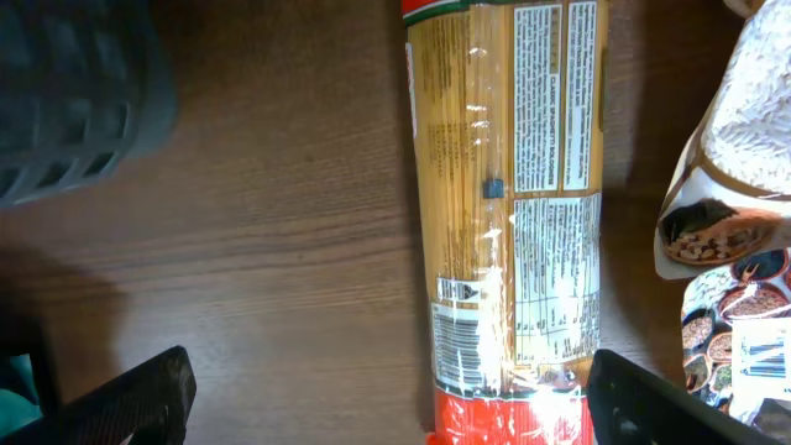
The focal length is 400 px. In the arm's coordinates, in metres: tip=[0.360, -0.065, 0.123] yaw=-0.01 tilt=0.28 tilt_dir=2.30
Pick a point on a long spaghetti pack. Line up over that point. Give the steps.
Long spaghetti pack: pixel (512, 223)
Where the gripper would land: (433, 248)
Offset right in the image ≈ 0.035 m
Offset up in the image ≈ 0.016 m
Image right, in the arm's axes = (cos(yaw), sin(yaw)) = (cos(-0.01), sin(-0.01)) = (1.000, -0.010)
Image up, in the arm's axes = (-sin(yaw), cos(yaw)) = (0.010, 1.000)
Move = offset right × image right + offset up × image up = 0.035 × (1.000, -0.010) + 0.016 × (0.010, 1.000) = (0.035, 0.016) m
Goal = tip + move = (0.360, -0.065) + (0.035, 0.016) = (0.395, -0.049) m
Length of the move = √(0.035² + 0.016²) = 0.038 m
Lined up already (within 0.02 m)? 0.038 ≥ 0.02, so no
